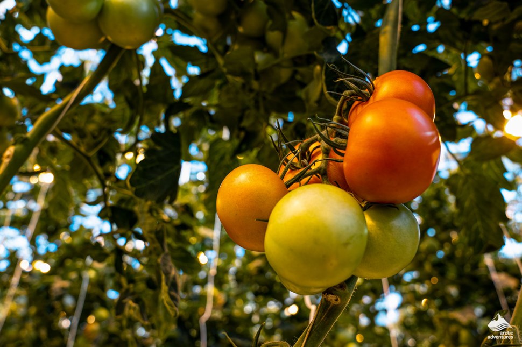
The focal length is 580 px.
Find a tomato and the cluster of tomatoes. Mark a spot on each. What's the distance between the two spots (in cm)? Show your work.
Tomato: pixel (315, 238), depth ≈ 36.7 cm
Cluster of tomatoes: pixel (341, 193), depth ≈ 38.2 cm
Difference in the image plane ≈ 3.3 cm
Depth difference = 38.2 - 36.7 = 1.5 cm
Distance = √(difference in the image plane² + depth difference²) = √(3.3² + 1.5²) = 3.6 cm
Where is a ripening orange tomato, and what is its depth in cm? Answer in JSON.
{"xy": [249, 204], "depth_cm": 42.2}
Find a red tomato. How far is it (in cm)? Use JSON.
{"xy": [391, 151], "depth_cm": 39.9}
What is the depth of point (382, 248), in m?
0.41
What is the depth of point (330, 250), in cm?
36.6
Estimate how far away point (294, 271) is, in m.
0.37
